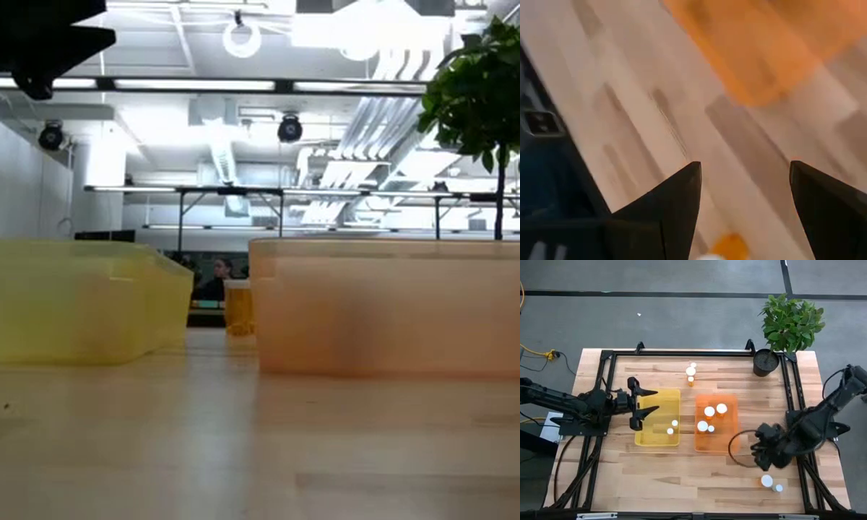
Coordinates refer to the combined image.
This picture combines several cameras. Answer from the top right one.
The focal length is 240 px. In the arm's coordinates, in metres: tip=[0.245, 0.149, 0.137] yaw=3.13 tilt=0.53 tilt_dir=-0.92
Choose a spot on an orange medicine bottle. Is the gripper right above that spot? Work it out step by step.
Orange medicine bottle: pixel (727, 247)
Going straight down, the gripper lands at: (785, 155)
Error right in the image ≈ -0.062 m
Error up in the image ≈ -0.102 m
Image right, in the arm's axes = (cos(yaw), sin(yaw)) = (cos(3.13), sin(3.13)) = (-1.000, 0.012)
Image up, in the arm's axes = (-sin(yaw), cos(yaw)) = (-0.012, -1.000)
Move = error right · image right + error up · image up = -0.062 · (-1.000, 0.012) + (-0.102) · (-0.012, -1.000) = (0.063, 0.101) m
Goal = tip + move = (0.245, 0.149) + (0.063, 0.101) = (0.308, 0.250) m
Distance to move = √(0.063² + 0.101²) = 0.119 m
Lined up (within 0.02 m)? 0.119 ≥ 0.02, so no
